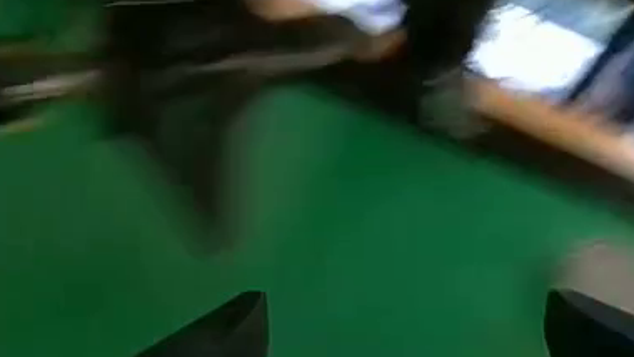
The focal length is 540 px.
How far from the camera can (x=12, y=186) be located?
13.21 inches

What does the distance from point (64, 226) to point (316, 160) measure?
191 millimetres

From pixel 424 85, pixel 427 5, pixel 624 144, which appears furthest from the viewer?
pixel 624 144

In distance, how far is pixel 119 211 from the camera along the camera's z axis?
0.346m

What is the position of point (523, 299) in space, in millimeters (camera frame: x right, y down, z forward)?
(161, 94, 403)

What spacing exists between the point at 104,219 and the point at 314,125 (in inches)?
7.83

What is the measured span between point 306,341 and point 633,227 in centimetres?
39.6

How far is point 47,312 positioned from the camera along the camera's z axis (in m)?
0.285

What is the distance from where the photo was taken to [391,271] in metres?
0.380

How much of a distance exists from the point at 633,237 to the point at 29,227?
1.707ft

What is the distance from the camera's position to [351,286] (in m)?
0.360

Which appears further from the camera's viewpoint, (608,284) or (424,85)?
(424,85)

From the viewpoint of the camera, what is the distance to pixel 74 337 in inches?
11.00

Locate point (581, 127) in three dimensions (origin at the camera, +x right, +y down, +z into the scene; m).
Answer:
(0.321, -0.062, 0.634)

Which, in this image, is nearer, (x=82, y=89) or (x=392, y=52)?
(x=82, y=89)

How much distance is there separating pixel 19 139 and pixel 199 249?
0.445 ft

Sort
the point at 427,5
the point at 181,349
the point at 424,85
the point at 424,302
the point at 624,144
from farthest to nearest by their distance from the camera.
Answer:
the point at 624,144 → the point at 424,85 → the point at 427,5 → the point at 424,302 → the point at 181,349

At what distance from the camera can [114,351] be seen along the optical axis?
0.919 feet

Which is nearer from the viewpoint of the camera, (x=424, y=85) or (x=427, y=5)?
(x=427, y=5)

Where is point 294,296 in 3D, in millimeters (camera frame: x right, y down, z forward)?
(-14, 74, 339)

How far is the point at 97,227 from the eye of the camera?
13.07 inches

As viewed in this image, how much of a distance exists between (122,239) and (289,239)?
105 millimetres

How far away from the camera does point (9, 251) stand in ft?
0.998
